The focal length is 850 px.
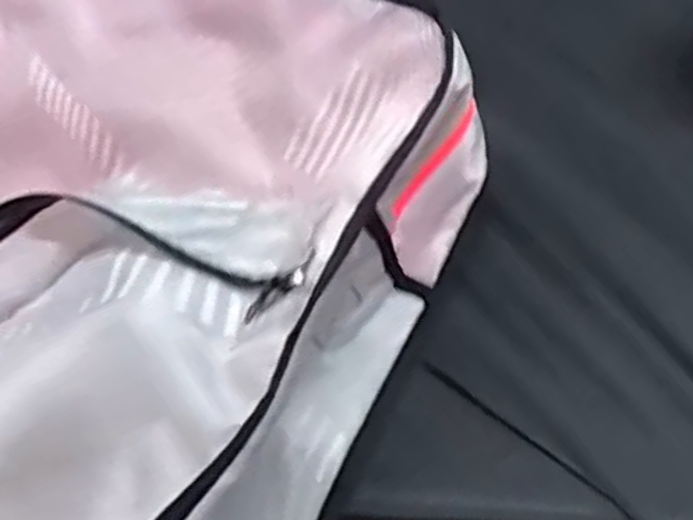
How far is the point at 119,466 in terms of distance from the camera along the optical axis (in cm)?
40.7

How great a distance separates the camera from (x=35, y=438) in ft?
1.368

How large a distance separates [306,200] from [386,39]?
97 mm

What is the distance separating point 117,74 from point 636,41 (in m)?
0.483

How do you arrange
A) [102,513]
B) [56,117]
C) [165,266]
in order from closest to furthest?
[102,513], [165,266], [56,117]

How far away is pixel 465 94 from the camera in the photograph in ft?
1.503

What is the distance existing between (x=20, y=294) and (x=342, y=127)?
189mm

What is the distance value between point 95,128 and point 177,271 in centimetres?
12.2

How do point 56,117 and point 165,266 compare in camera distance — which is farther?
point 56,117

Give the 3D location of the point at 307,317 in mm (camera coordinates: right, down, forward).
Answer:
(-17, 26, 395)

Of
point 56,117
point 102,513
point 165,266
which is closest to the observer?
point 102,513

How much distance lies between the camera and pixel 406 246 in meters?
0.475

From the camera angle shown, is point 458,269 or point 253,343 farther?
point 458,269

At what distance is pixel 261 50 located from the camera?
49.4cm

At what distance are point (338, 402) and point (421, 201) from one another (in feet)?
0.396

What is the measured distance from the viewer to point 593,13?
0.739 m

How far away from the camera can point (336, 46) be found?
0.470 metres

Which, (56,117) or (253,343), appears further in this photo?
(56,117)

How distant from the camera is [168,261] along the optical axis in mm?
449

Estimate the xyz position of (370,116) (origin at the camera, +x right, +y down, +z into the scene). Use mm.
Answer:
(14, -76, 452)

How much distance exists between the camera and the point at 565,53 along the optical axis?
2.486ft

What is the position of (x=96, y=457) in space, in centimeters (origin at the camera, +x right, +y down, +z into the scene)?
(-11.5, 9.3, 41.3)

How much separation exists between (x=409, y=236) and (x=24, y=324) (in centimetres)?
20.6
